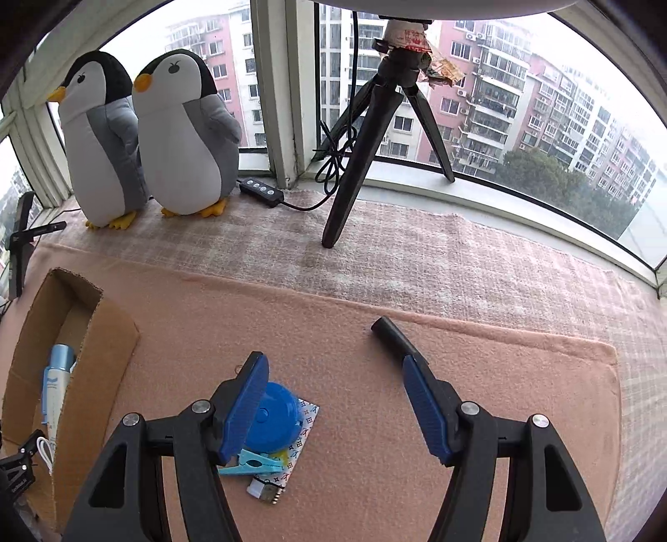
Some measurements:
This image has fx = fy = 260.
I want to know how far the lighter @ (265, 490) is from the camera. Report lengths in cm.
Its depth is about 12.7 centimetres.
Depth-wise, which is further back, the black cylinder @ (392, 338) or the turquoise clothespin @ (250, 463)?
It would be the black cylinder.
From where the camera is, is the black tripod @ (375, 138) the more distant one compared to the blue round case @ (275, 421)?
yes
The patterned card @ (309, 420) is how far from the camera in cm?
I'd say 15.7 centimetres.
